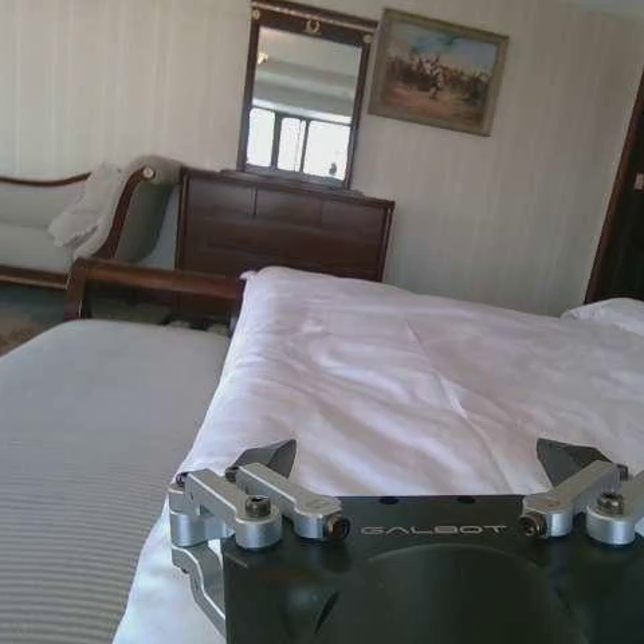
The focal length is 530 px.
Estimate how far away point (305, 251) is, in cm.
295.8
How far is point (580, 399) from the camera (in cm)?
83.5
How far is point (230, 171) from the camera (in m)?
3.057
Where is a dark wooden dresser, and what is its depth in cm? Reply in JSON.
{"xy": [242, 222], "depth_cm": 286.8}
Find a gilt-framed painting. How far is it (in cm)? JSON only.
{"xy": [438, 70], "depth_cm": 326.1}
